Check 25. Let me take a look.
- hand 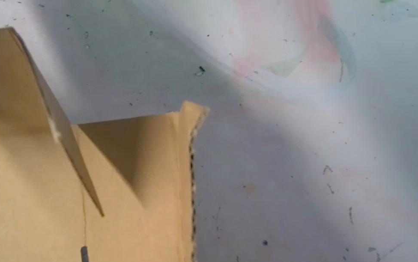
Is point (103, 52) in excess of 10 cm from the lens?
yes
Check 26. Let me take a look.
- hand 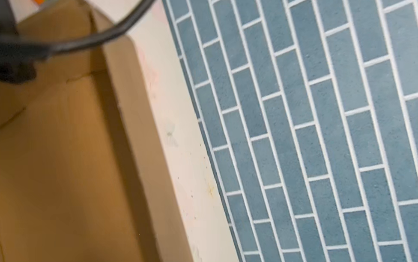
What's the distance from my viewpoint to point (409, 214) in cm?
49
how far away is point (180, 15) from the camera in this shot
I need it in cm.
58
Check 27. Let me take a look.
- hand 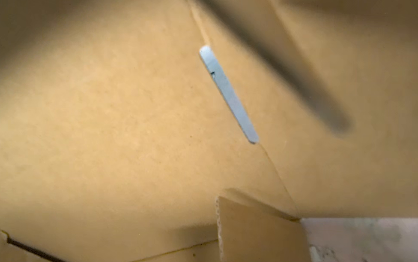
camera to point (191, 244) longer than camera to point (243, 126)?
yes
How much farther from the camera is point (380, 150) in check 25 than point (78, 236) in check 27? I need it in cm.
8
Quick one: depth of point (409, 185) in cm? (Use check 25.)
21
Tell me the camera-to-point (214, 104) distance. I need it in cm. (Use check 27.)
9
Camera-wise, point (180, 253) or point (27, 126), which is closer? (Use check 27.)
point (27, 126)
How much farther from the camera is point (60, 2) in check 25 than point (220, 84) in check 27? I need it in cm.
14
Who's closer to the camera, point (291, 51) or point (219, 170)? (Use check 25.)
point (219, 170)
